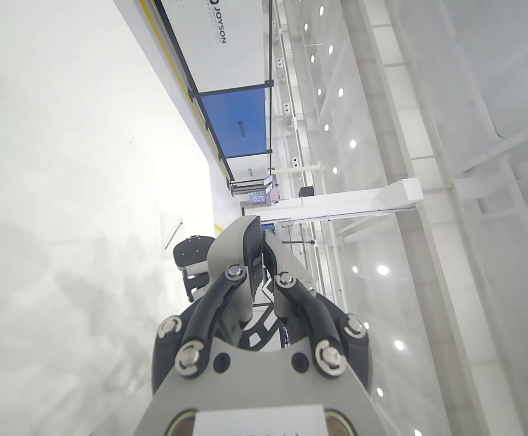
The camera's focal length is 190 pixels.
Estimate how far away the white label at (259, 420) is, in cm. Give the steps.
Real size ≈ 3.2 cm
Edges: (195, 420), (324, 420)
Size in pixels = 324 − 195 = 129 px
Distance from the camera = focal length × real size ÷ size in pixels = 190 × 3.2 ÷ 129 = 4.7 cm
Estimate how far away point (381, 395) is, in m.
3.364
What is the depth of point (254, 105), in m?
2.388
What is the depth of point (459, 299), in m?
2.006
